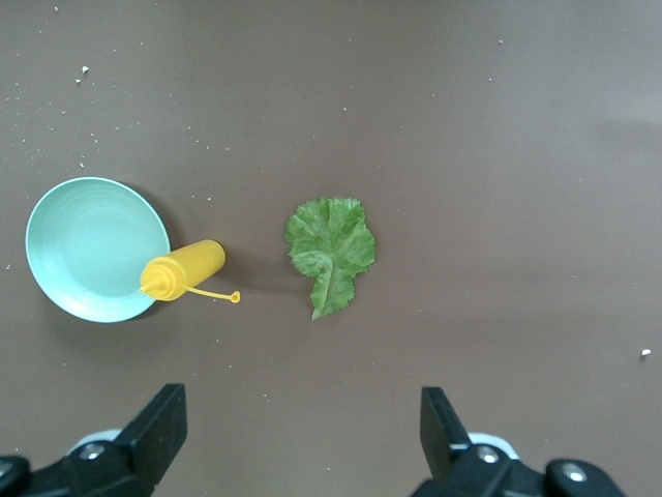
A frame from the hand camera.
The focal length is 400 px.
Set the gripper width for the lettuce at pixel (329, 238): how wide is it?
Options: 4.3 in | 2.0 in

4.3 in

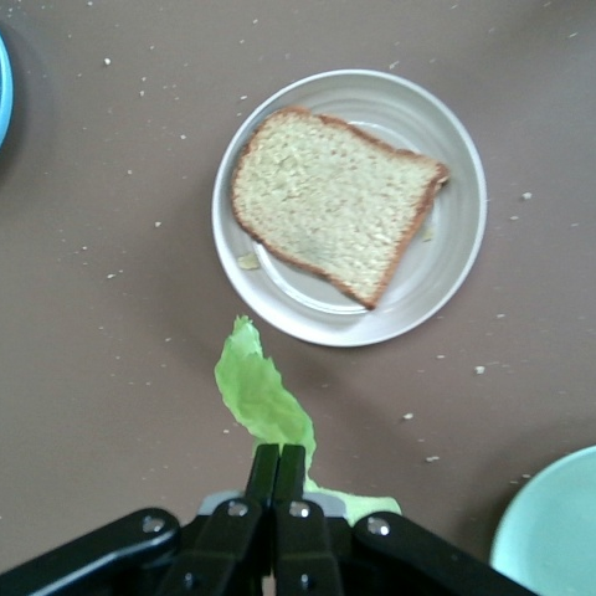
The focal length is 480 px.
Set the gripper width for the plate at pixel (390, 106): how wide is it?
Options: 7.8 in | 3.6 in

7.8 in

